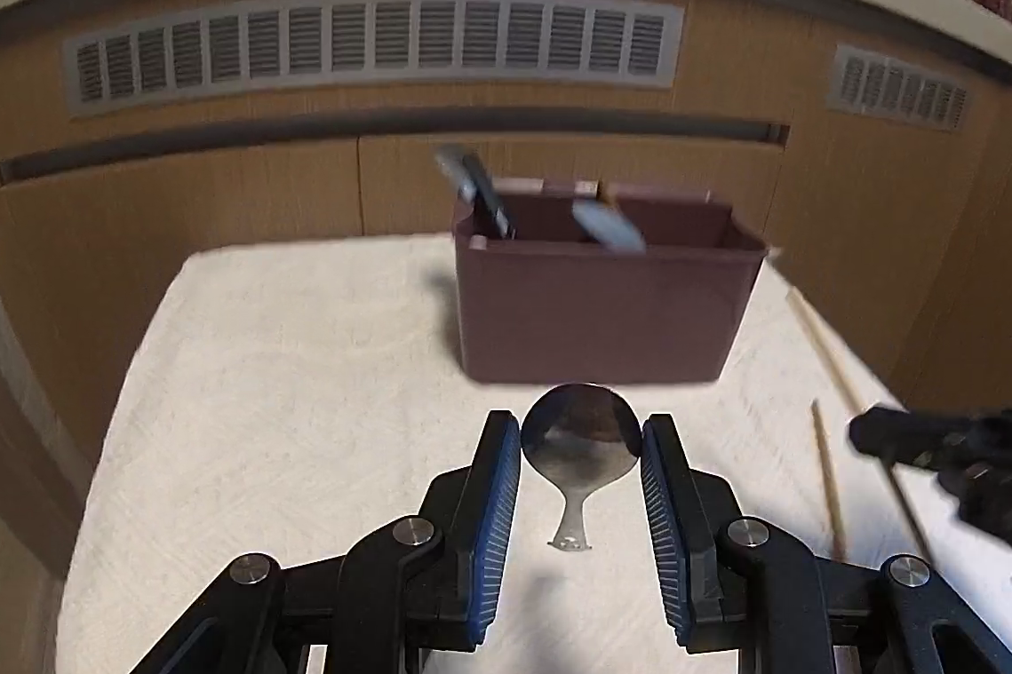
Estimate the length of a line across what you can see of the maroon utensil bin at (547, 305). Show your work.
Physical span ≈ 17.7 cm
Opposite edges: (457, 283), (753, 283)
Span in the image = 753 − 457 = 296 px
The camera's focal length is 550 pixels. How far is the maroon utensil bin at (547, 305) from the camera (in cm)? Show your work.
Distance from the camera = focal length × physical span / span in the image = 550 × 17.7 / 296 = 32.9 cm
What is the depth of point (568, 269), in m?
0.30
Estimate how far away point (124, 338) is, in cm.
45.6
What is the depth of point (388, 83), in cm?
42.0
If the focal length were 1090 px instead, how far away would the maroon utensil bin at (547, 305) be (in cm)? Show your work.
Distance from the camera = focal length × physical span / span in the image = 1090 × 17.7 / 296 = 65.2 cm
